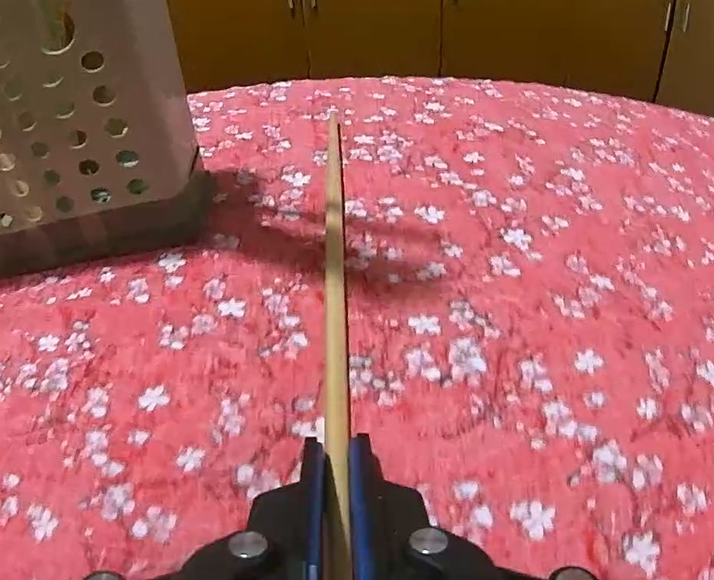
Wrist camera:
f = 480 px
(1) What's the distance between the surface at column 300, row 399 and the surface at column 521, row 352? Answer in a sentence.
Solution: The straight-line distance between the surface at column 300, row 399 and the surface at column 521, row 352 is 0.075 m.
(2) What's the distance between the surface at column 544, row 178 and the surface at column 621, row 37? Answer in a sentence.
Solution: The straight-line distance between the surface at column 544, row 178 and the surface at column 621, row 37 is 1.453 m.
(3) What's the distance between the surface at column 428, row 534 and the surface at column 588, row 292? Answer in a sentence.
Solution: The straight-line distance between the surface at column 428, row 534 and the surface at column 588, row 292 is 0.132 m.
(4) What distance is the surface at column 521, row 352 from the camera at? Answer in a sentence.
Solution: In this image, the depth of the surface at column 521, row 352 is roughly 0.153 m.
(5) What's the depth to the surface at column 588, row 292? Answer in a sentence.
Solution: The photo places the surface at column 588, row 292 at a depth of 0.173 m.
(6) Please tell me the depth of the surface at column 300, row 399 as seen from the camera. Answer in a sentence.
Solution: The estimated depth of the surface at column 300, row 399 from the camera is 0.144 m.
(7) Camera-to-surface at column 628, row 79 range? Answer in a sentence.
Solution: The depth of the surface at column 628, row 79 is 1.309 m.
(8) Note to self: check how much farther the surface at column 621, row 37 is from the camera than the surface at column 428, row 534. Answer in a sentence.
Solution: The depth gap between the surface at column 428, row 534 and the farther surface at column 621, row 37 is 1.122 m.
